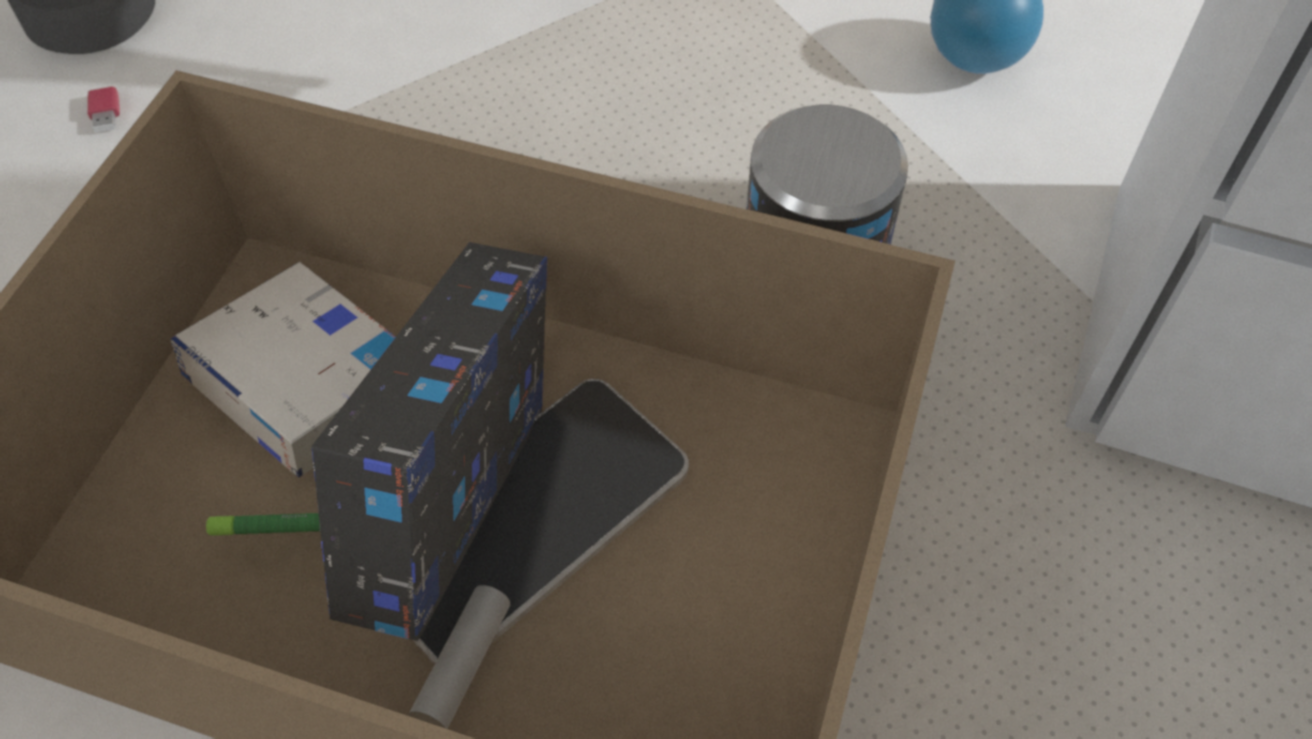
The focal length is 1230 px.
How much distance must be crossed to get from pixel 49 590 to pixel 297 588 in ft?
0.38

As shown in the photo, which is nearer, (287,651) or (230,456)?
(287,651)

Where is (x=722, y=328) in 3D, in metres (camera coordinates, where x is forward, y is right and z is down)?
(0.612, 0.033, -0.020)

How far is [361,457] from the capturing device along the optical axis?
444 mm

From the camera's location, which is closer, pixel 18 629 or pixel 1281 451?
pixel 18 629

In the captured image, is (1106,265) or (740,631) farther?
(1106,265)

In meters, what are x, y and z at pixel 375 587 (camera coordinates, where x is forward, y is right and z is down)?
(0.480, -0.110, 0.085)

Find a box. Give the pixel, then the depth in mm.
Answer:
(430, 441), 457 mm

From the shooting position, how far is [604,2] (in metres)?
0.80

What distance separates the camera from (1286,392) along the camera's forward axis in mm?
526

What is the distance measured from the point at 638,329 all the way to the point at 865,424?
4.94 inches

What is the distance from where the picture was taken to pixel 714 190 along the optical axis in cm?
70.9

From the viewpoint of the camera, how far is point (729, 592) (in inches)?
22.33

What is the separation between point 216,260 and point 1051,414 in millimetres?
448

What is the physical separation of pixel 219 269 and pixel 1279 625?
56.0 centimetres

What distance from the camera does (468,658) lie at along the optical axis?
52.0cm

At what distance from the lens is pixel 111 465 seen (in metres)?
0.61

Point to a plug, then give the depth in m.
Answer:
(103, 108), 0.737 m

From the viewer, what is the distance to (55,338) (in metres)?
0.55
